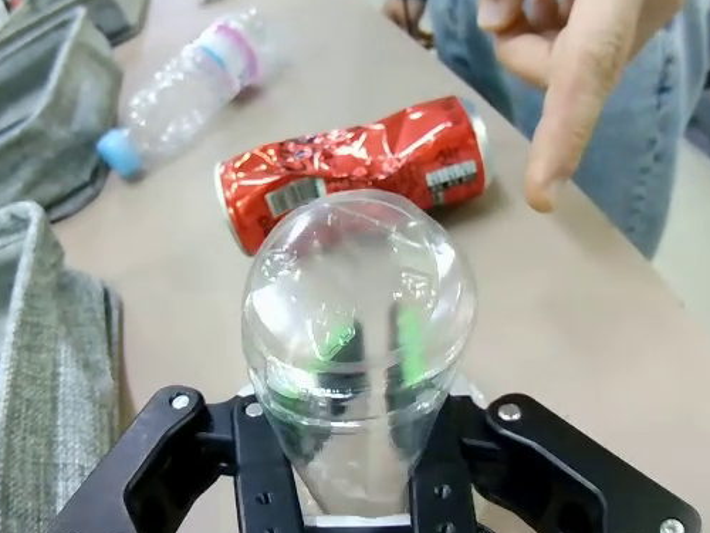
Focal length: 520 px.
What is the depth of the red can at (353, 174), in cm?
23.7
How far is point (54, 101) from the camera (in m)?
0.335
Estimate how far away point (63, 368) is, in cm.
18.6
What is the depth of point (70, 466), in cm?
15.4
